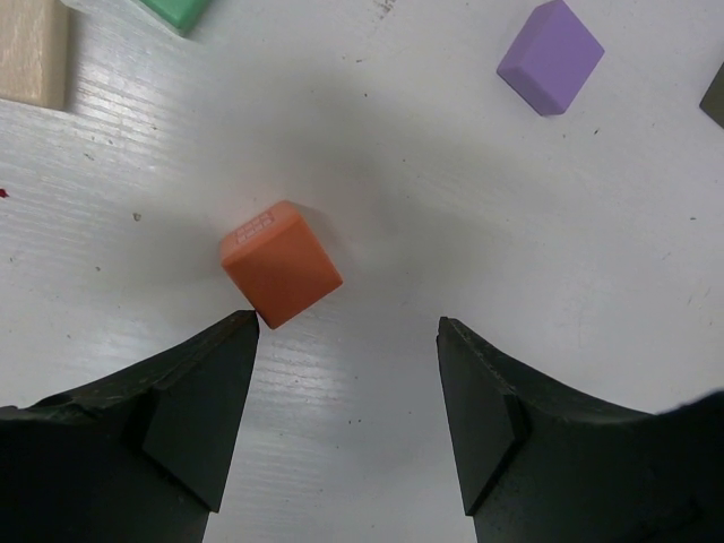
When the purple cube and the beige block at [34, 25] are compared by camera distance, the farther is the purple cube.
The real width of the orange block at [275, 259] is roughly 1 inch.
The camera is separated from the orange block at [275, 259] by 5 inches.
